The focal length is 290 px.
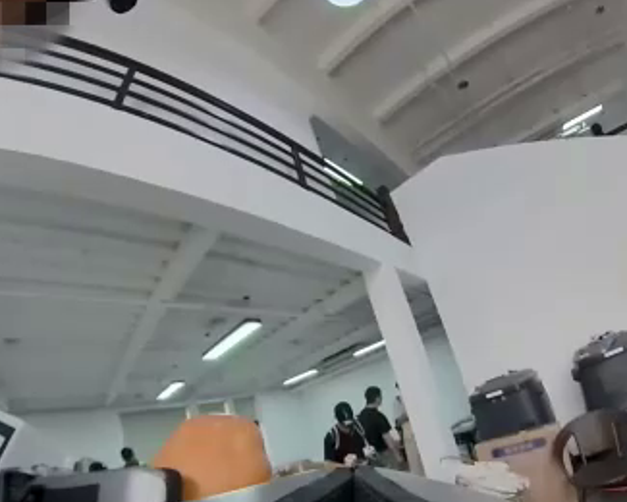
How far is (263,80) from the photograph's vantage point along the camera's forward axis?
3469 millimetres

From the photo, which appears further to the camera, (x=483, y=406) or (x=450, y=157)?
(x=450, y=157)

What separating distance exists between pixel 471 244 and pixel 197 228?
8.296ft

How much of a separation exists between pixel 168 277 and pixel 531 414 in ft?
9.18

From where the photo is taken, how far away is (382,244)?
2.62m

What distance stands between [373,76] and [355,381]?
5.98 m

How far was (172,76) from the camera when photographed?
205.4cm

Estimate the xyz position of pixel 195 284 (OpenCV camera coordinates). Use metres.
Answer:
(-1.001, 0.257, 2.422)

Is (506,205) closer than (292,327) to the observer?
Yes

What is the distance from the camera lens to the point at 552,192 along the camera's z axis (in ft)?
7.70

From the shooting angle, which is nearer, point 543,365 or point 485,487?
point 485,487

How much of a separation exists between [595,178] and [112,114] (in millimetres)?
3648

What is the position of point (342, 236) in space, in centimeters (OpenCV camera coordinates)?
(21.1, -10.9, 216.9)

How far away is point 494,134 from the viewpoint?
20.870 feet

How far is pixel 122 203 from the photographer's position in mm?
1301

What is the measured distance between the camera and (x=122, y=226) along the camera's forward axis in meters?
1.74

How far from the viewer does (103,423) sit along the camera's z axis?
4083mm
